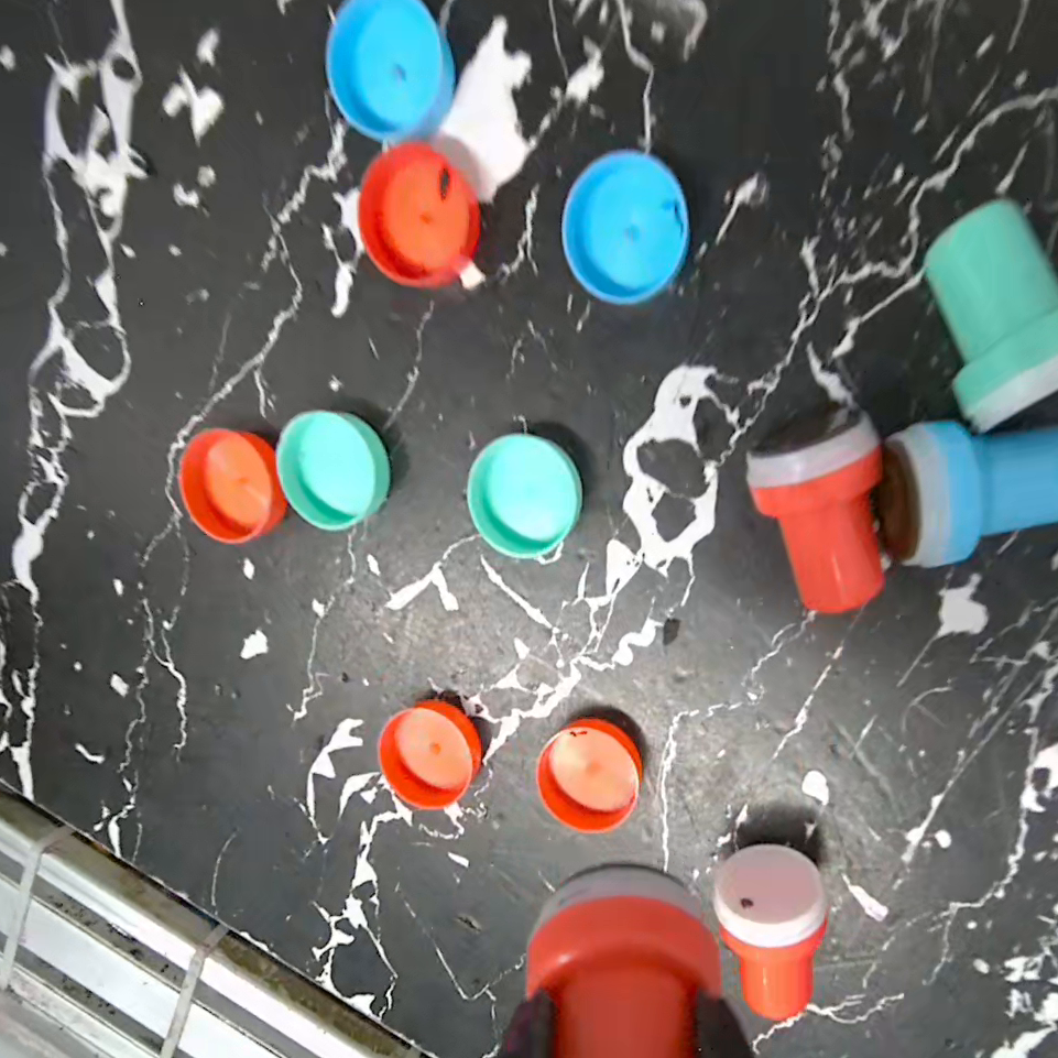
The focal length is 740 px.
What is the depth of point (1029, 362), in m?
0.13
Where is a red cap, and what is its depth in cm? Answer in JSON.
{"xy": [420, 224], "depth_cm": 16.7}
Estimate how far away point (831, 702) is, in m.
0.17
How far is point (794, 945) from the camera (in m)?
0.16
